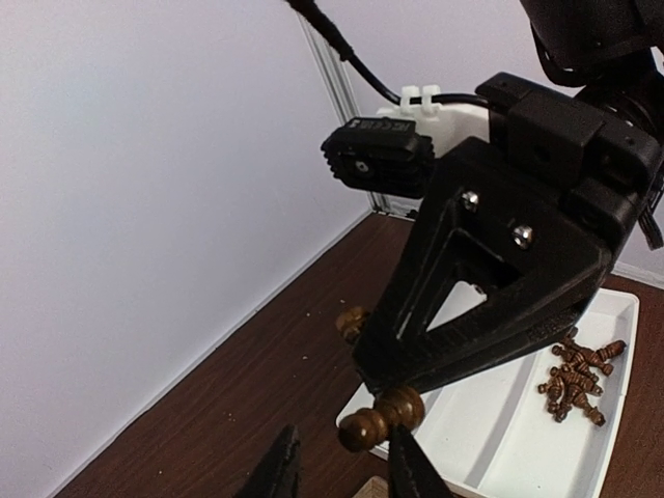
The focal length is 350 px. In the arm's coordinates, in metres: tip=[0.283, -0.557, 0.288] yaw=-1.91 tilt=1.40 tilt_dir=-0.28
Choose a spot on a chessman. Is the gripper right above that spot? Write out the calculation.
Chessman: at (568, 388)
Going straight down, the gripper lands at: (345, 440)
Error right in the picture ≈ 0.165 m
Error up in the picture ≈ 0.125 m
Picture right, in the arm's axes = (cos(yaw), sin(yaw)) = (cos(-1.91), sin(-1.91)) = (-0.333, -0.943)
Picture up, in the arm's axes = (-sin(yaw), cos(yaw)) = (0.943, -0.333)
Move = error right × picture right + error up × picture up = 0.165 × (-0.333, -0.943) + 0.125 × (0.943, -0.333) = (0.063, -0.197) m
Goal = tip + move = (0.283, -0.557) + (0.063, -0.197) = (0.346, -0.754) m
Distance to move = √(0.063² + (-0.197)²) = 0.207 m
Lined up (within 0.02 m)? 0.207 ≥ 0.02, so no
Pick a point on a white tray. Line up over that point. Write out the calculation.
White tray: at (490, 436)
Going straight down, the gripper lands at: (345, 440)
Error right in the picture ≈ 0.071 m
Error up in the picture ≈ 0.103 m
Picture right, in the arm's axes = (cos(yaw), sin(yaw)) = (cos(-1.91), sin(-1.91)) = (-0.333, -0.943)
Picture up, in the arm's axes = (-sin(yaw), cos(yaw)) = (0.943, -0.333)
Move = error right × picture right + error up × picture up = 0.071 × (-0.333, -0.943) + 0.103 × (0.943, -0.333) = (0.073, -0.101) m
Goal = tip + move = (0.283, -0.557) + (0.073, -0.101) = (0.356, -0.658) m
Distance to move = √(0.073² + (-0.101)²) = 0.125 m
Lined up before the move (within 0.02 m)? 0.125 ≥ 0.02, so no
